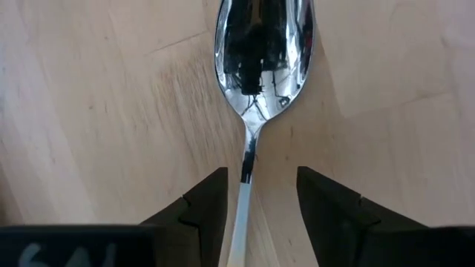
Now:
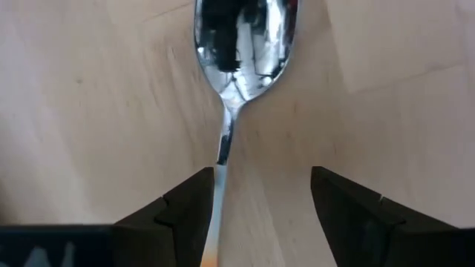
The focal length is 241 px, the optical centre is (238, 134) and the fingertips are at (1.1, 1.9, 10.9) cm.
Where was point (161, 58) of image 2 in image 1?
[167, 85]
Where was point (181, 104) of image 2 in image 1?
[185, 127]
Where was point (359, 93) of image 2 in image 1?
[353, 118]
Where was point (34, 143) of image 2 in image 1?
[44, 155]
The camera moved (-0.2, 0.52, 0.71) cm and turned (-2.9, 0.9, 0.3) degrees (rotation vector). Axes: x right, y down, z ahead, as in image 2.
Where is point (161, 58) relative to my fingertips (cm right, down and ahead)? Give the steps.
Same point in image 1: (167, 85)
Lens distortion: small
With the camera's turn undone = (167, 85) rotated by (2.9, -0.9, -0.3) degrees = (162, 72)
Shift in y = 72 - 58 = 14 px
Pixels from centre = 72 - 134 = -62 px
Depth = (focal length * move down - pixels from centre * move ahead) / shift = (241 * 0.52 - (-62) * 0.71) / 14 = (125.32 - (-44.02)) / 14 = 169.34 / 14 = 12.1 cm
Right of the camera = (x - centre x) * depth / focal length = (161 - 238) * 12.1 / 241 = -3.9 cm
Down from the camera = (y - centre y) * depth / focal length = (58 - 134) * 12.1 / 241 = -3.8 cm
From the fingertips = (right, down, depth) - fingertips = (-3.9, -3.8, 12.1) - (1.1, 1.9, 10.9) = (-5.0, -5.7, 1.2) cm
Between the fingers? no
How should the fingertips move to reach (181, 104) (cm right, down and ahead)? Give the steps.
Same point in image 1: (185, 127)
Lens distortion: small
With the camera's turn undone = (185, 127) rotated by (2.9, -0.9, -0.3) degrees = (181, 115)
Shift in y = 115 - 104 = 11 px
Pixels from centre = 115 - 134 = -19 px
Depth = (focal length * move down - pixels from centre * move ahead) / shift = (241 * 0.52 - (-19) * 0.71) / 11 = (125.32 - (-13.49)) / 11 = 138.81 / 11 = 12.6 cm
Right of the camera = (x - centre x) * depth / focal length = (181 - 238) * 12.6 / 241 = -3.0 cm
Down from the camera = (y - centre y) * depth / focal length = (104 - 134) * 12.6 / 241 = -1.6 cm
From the fingertips = (right, down, depth) - fingertips = (-3.0, -1.6, 12.6) - (1.1, 1.9, 10.9) = (-4.1, -3.5, 1.7) cm
Between the fingers? no
